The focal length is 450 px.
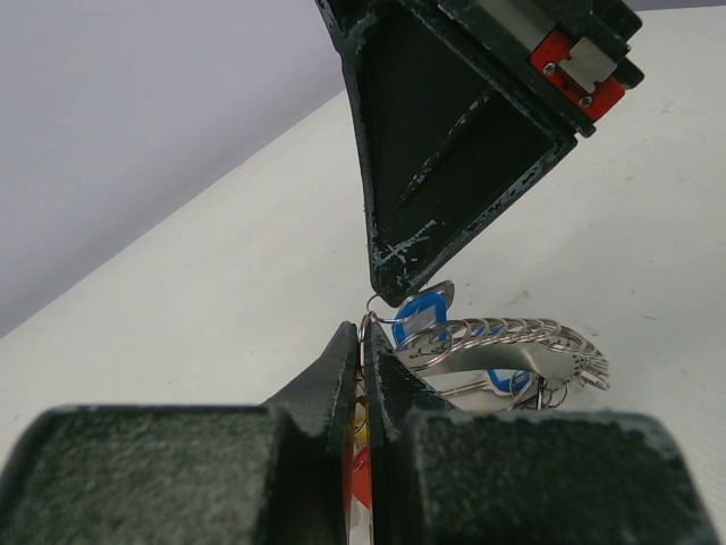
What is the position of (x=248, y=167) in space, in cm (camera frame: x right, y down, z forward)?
(-15.4, -14.7, 59.9)

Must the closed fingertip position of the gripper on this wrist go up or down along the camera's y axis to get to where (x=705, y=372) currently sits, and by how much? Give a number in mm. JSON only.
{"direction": "down", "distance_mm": 28}

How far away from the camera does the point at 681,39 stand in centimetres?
41.5

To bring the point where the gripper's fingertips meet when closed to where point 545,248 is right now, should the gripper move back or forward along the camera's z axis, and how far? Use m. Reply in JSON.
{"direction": "forward", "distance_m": 0.156}

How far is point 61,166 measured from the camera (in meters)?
0.524

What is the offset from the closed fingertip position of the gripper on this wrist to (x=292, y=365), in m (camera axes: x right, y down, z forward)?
(-0.051, 0.045, 0.171)

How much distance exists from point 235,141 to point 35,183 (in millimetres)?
246

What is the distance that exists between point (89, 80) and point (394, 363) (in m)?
0.575

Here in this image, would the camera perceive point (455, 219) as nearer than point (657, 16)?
Yes

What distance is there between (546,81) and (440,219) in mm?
50

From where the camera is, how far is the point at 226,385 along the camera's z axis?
13.09 inches

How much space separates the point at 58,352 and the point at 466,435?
0.542m

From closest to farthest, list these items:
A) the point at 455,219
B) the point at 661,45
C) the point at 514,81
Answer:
the point at 514,81
the point at 455,219
the point at 661,45

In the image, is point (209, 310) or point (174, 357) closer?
point (174, 357)

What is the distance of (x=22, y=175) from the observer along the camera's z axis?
50.6 cm

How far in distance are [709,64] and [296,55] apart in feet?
1.597

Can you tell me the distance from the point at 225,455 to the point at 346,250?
0.359 meters

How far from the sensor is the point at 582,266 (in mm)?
283

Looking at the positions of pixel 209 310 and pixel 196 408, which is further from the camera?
pixel 209 310

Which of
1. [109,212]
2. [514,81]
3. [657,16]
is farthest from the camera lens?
[109,212]

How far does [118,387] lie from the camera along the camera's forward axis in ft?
1.248

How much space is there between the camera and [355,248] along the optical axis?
1.265 ft

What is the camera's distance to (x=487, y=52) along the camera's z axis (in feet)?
0.335

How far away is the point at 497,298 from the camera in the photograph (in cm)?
29.1

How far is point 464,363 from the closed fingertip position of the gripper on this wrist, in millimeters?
40

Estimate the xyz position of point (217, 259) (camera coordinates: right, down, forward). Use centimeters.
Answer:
(-15.3, -1.8, 46.5)

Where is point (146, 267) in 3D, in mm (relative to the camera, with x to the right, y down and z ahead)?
(-252, -11, 515)
